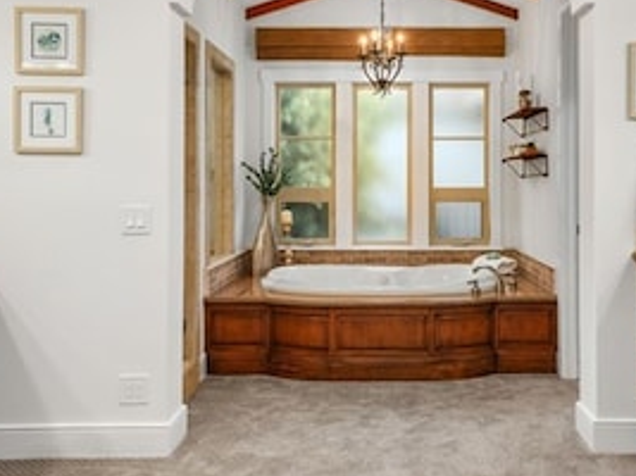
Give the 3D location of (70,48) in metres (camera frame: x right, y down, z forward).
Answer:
(-1.08, -0.85, 3.29)

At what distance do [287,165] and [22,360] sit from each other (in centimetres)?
331

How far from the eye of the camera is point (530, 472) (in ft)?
10.1

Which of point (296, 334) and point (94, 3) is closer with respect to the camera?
point (94, 3)

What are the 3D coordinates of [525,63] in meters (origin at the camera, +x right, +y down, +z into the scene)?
(1.63, -1.38, 5.52)

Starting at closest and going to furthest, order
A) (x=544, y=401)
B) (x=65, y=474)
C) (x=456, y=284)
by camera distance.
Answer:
(x=65, y=474)
(x=544, y=401)
(x=456, y=284)

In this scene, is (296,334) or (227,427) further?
(296,334)

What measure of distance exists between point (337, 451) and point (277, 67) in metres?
3.73

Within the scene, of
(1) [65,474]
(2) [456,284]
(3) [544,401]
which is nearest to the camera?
(1) [65,474]

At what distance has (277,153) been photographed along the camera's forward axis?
6.22 metres

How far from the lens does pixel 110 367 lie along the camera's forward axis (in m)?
3.42

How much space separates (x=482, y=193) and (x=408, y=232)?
2.34ft

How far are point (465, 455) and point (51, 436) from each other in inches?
71.9

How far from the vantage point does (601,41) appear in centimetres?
315

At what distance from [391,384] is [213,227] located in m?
1.88

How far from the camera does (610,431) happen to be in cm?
327

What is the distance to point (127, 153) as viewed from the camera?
10.9 feet

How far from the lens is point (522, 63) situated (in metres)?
5.59

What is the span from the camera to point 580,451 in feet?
10.8

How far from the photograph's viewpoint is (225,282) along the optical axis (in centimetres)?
528

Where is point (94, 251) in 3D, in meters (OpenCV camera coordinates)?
(-0.98, 0.05, 3.38)

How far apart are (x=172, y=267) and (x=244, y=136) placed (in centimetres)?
280

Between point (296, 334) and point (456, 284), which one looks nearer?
point (296, 334)
